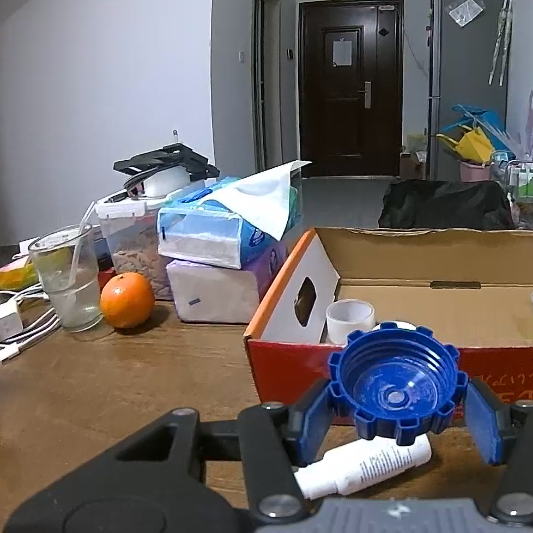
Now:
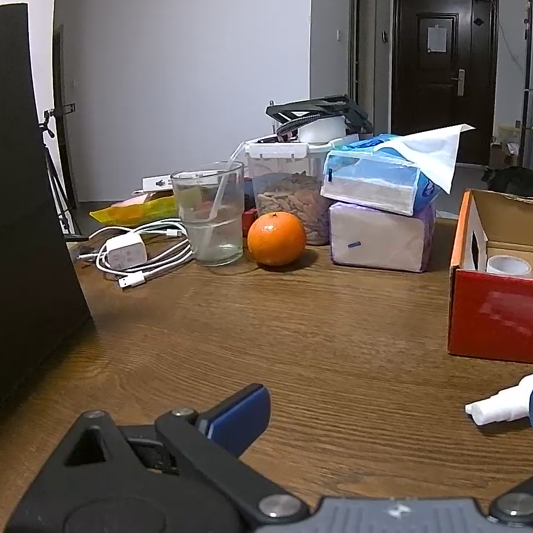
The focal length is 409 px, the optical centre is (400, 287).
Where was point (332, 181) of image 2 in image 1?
[166, 239]
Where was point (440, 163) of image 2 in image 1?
[275, 205]
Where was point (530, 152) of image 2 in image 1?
[437, 159]
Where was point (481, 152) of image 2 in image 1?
[393, 162]
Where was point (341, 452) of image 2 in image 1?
hidden
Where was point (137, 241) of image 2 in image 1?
[13, 310]
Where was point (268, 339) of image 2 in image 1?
[109, 411]
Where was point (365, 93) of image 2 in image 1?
[272, 112]
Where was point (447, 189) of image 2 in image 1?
[277, 234]
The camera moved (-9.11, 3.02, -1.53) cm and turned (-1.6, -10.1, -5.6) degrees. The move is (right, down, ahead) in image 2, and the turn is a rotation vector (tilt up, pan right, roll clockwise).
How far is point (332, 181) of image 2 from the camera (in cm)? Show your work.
Same point in image 1: (166, 239)
Lens distortion: too large to triangulate
Estimated depth ~ 40.7 cm
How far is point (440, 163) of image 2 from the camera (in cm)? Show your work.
Same point in image 1: (275, 205)
Lens distortion: too large to triangulate
Estimated depth ~ 42.7 cm
